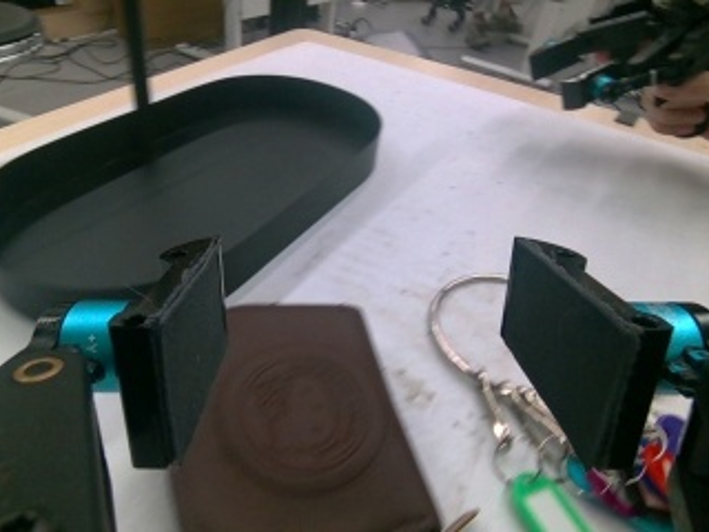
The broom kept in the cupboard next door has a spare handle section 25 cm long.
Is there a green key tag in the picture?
Yes, there is.

From where the camera stands, is the point at (304,422) or pixel (592,242) closer?
point at (304,422)

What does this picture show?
A robot gripper's two black jaws are over a white tabletop with a dark brown item, a bunch of colourful key tags on a metal ring and a black oval tray, with another gripper in the background.

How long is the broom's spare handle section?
The spare handle section is 25 cm long.

Give the 3D distance separating pixel (468,47) and the point at (304,422). [cm] Round it. Digits only.
300

distance from camera to pixel (337,56)? [cm] Round it. Digits only.
56

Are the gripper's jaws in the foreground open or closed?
Open.

